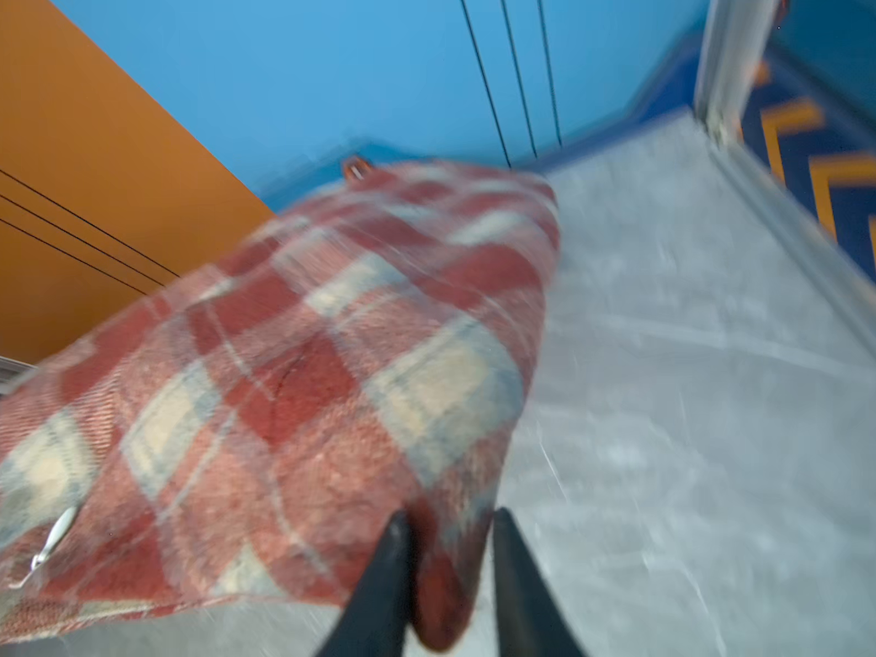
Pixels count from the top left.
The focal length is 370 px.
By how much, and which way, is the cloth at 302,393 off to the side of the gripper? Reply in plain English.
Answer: Lining my fingers up with the cloth at 302,393 takes a sideways move of 5 cm left.
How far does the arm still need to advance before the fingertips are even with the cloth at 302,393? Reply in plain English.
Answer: Moving straight along its axis, the tool tip reaches the level of the cloth at 302,393 after 5 cm.
